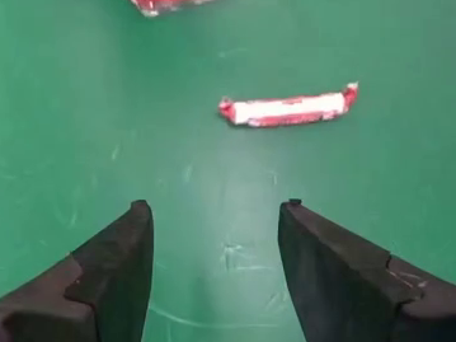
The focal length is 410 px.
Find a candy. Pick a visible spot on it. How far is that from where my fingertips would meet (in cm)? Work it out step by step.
Where the fingertips would meet: at (218, 220), depth ≈ 11.0 cm
Candy: at (301, 109), depth ≈ 22.9 cm
Forward = object depth - fingertip depth = 22.9 - 11.0 = 11.9 cm
Right of the fingertips ≈ 5.7 cm
Down from the fingertips ≈ -4.0 cm
Straight-line distance = sqrt(forward^2 + right^2 + down^2) = sqrt(11.9^2 + 5.7^2 + (-4.0)^2) = 13.8 cm
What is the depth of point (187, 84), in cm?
24.4
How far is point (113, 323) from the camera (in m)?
0.067
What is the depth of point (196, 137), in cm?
23.4
